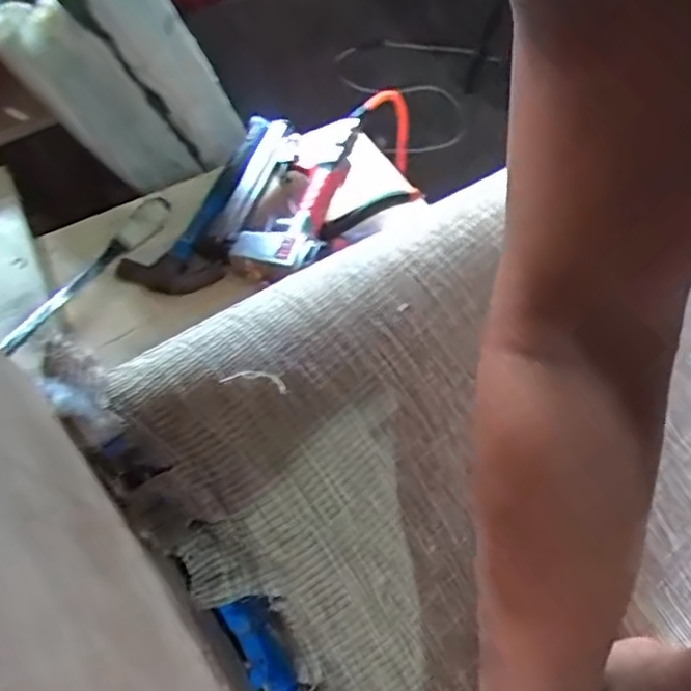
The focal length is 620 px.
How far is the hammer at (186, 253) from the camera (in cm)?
69.3
